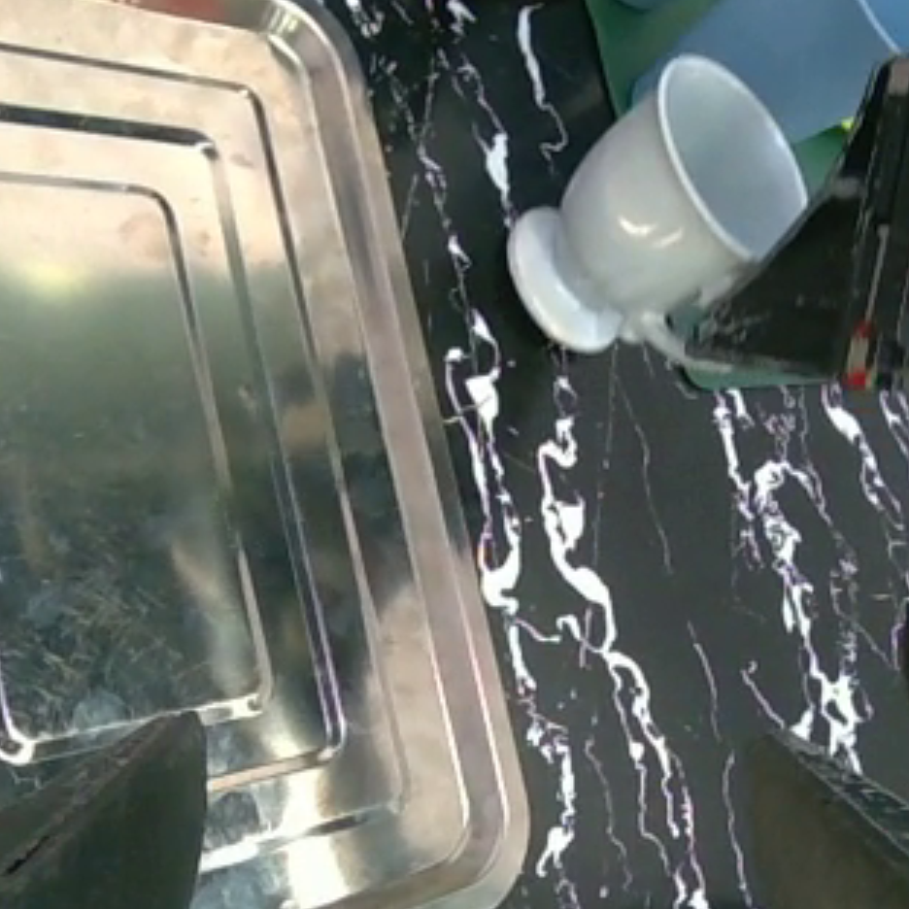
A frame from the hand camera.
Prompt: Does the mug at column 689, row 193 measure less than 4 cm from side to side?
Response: no

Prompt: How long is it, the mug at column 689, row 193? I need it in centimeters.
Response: 11.7 cm

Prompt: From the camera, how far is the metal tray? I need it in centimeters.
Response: 33.2 cm

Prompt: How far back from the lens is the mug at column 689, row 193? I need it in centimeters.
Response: 38.8 cm

